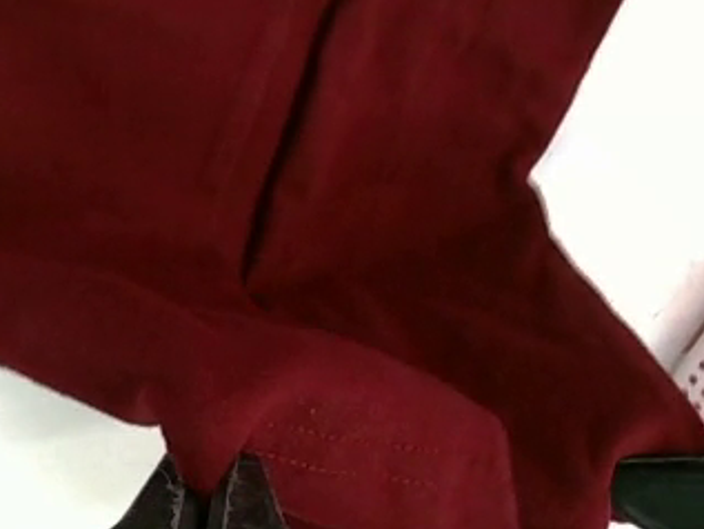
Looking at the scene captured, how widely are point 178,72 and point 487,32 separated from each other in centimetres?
10.3

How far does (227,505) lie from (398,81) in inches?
7.01

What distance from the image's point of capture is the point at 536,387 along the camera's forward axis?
0.799 ft

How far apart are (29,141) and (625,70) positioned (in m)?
0.24

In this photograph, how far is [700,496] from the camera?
0.780 feet

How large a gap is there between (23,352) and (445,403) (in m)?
0.09

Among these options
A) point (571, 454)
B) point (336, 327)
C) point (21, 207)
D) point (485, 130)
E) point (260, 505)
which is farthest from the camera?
point (485, 130)

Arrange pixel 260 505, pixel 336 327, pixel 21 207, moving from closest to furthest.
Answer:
1. pixel 260 505
2. pixel 21 207
3. pixel 336 327

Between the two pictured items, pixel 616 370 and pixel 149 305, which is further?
pixel 616 370

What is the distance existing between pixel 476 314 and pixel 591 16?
0.11 metres

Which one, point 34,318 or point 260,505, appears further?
point 34,318

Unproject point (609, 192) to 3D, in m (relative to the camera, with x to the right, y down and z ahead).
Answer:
(0.110, -0.030, 0.399)

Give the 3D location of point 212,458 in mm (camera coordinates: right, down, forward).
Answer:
(-20, 28, 125)

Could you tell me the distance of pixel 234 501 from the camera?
0.11m

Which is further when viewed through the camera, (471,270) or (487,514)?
(471,270)

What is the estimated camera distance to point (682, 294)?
519 millimetres

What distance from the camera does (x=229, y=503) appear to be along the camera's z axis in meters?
0.11

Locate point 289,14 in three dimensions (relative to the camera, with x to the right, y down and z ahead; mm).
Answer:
(-16, -62, 227)

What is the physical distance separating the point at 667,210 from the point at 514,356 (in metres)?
0.22

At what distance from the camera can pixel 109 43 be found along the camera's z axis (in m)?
0.20

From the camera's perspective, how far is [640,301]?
1.609 feet

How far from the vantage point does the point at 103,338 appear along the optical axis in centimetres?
15.3

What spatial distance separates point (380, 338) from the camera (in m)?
0.26
